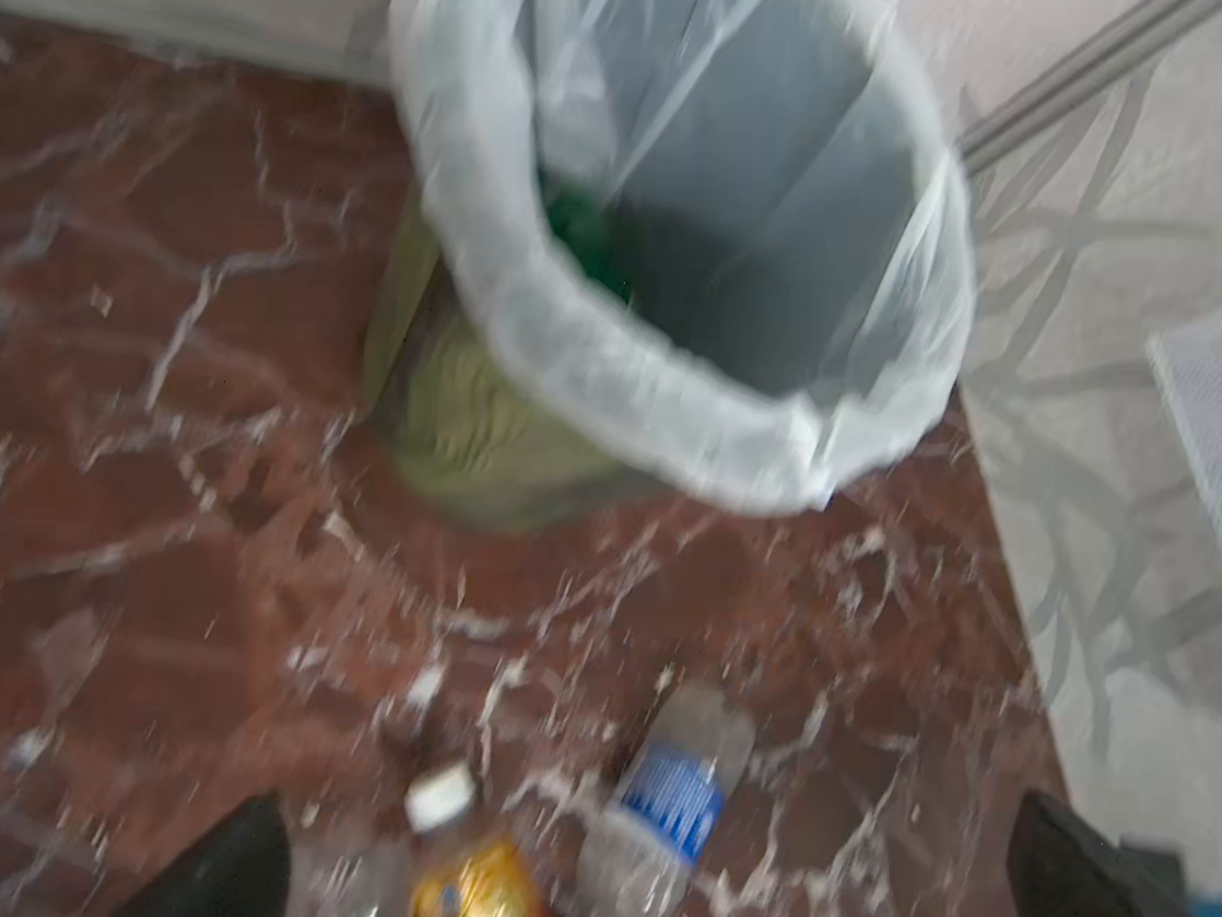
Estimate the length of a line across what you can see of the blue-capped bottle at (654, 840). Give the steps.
Physical size ≈ 5.9 cm
Opposite edges: (601, 814), (697, 861)
Apparent size = √((697 − 601)² + (861 − 814)²) = 107 px
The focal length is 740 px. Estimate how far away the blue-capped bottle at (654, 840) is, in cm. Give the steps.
Depth = focal length × physical size ÷ apparent size = 740 × 5.9 ÷ 107 = 40.8 cm
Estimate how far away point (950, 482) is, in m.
0.704
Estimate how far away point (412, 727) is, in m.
0.407
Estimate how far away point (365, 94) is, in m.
0.502
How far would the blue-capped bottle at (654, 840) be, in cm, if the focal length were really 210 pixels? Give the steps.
Depth = focal length × physical size ÷ apparent size = 210 × 5.9 ÷ 107 = 11.6 cm
